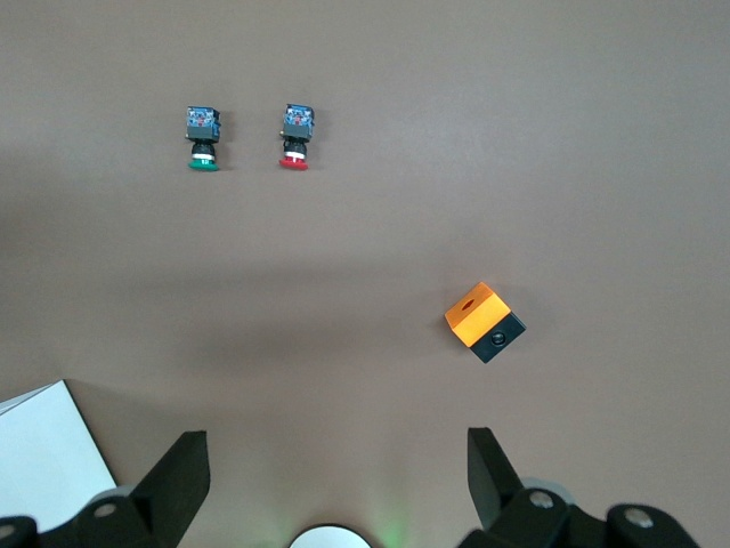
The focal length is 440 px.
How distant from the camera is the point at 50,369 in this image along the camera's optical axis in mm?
671

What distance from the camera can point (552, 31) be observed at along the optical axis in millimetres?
562

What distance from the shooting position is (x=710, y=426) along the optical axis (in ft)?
2.16

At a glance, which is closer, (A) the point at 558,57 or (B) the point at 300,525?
(A) the point at 558,57

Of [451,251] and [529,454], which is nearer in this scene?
[451,251]

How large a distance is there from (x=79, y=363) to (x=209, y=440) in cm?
23.0

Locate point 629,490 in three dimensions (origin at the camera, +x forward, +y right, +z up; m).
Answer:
(0.682, 0.408, -0.335)

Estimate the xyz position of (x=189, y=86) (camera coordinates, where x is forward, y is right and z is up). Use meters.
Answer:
(0.589, -0.239, 0.255)

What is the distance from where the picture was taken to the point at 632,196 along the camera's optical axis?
598 millimetres

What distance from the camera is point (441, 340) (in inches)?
25.42

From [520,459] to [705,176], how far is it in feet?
1.57

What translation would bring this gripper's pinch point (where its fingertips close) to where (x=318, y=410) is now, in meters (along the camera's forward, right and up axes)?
(0.509, -0.064, -0.145)

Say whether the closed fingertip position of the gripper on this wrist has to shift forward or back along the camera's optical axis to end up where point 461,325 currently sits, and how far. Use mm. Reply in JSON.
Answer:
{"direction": "forward", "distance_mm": 400}

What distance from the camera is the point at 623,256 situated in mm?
614

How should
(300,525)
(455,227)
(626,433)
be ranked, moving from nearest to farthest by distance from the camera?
(455,227), (626,433), (300,525)

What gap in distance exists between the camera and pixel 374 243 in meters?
0.62

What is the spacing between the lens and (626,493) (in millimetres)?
683

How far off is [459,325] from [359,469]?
0.984 ft

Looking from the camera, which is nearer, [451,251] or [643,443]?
[451,251]

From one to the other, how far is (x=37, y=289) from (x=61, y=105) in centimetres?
26.8

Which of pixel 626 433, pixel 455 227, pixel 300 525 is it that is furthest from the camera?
pixel 300 525

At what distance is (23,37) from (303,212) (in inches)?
17.11

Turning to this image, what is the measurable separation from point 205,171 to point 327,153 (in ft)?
0.56

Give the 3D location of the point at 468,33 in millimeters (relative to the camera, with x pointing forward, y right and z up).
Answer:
(566, 130, 313)

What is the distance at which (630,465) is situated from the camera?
2.211ft

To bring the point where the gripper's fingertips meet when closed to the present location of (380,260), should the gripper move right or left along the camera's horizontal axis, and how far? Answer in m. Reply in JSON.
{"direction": "right", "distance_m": 0.029}

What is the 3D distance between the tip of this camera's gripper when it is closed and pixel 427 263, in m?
0.48
